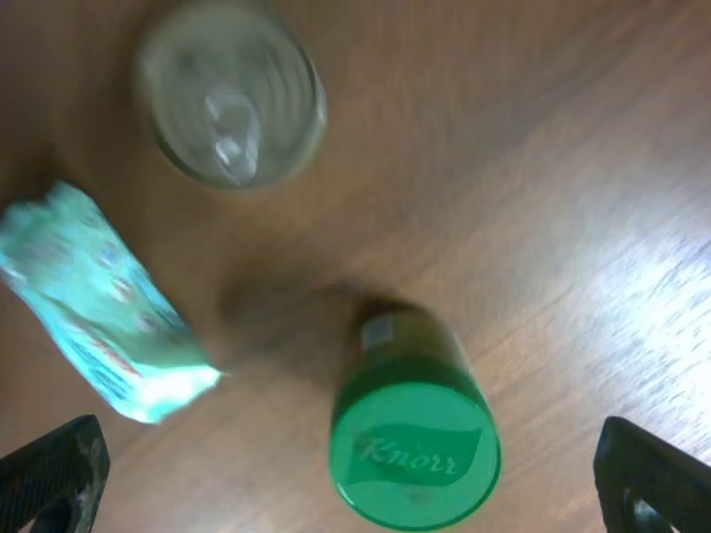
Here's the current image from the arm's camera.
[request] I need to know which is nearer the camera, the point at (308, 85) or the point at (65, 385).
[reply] point at (308, 85)
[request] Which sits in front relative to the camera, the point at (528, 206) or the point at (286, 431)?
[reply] point at (528, 206)
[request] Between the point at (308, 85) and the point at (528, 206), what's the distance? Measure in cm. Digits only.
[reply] 12.0
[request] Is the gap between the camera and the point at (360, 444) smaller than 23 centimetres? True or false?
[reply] True
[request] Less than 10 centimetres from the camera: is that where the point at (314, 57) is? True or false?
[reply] False
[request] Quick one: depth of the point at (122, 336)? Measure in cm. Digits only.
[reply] 21.7
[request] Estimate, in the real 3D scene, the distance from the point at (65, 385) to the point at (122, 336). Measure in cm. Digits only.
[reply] 9.0
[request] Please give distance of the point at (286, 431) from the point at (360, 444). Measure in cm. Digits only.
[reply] 10.6
